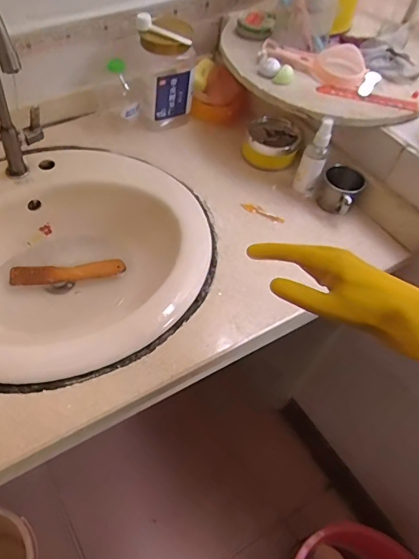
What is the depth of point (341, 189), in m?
0.727
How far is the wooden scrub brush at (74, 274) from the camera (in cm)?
78.6
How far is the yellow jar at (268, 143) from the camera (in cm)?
84.2
